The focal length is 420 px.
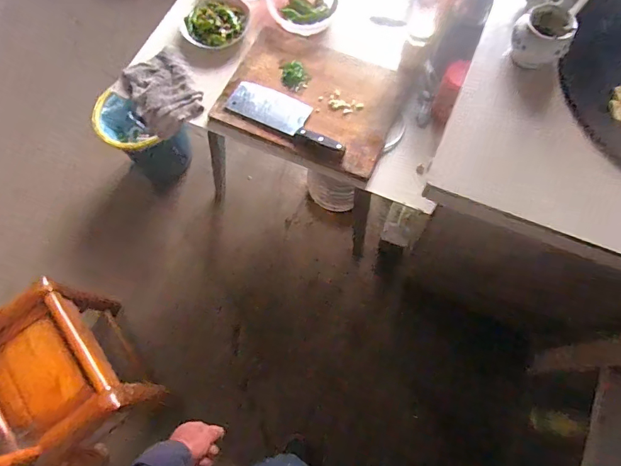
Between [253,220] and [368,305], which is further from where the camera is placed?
[253,220]

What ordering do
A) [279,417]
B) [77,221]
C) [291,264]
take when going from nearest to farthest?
[279,417] → [291,264] → [77,221]

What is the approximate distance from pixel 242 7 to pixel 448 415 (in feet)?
4.29

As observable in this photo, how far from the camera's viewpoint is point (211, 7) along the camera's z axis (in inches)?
42.57

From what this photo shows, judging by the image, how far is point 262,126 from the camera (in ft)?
3.18

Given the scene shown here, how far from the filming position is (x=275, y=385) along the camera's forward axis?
1418 millimetres

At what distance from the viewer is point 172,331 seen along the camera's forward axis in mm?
1554

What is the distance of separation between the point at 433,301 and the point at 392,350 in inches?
8.53

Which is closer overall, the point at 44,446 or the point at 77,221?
the point at 44,446

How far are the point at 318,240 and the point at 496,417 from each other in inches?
31.24

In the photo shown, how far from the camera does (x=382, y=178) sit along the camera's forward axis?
92.6cm

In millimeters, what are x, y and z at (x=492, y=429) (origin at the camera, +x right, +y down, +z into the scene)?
(516, 557, 1182)

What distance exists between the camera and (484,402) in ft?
3.96

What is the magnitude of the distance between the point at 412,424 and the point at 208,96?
113.9 cm

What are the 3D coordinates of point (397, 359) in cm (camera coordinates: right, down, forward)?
(28.8, 42.0, 138.4)

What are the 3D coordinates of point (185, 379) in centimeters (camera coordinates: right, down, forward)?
(-44.0, 51.7, 149.1)

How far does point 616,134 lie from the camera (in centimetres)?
89.7

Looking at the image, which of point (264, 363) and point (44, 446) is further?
point (264, 363)

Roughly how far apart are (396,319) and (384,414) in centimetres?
30.3

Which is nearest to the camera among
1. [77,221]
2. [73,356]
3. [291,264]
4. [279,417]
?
[73,356]

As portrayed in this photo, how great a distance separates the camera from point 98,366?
107.8 centimetres

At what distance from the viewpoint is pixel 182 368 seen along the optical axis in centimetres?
150.9

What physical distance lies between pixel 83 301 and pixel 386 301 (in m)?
0.99
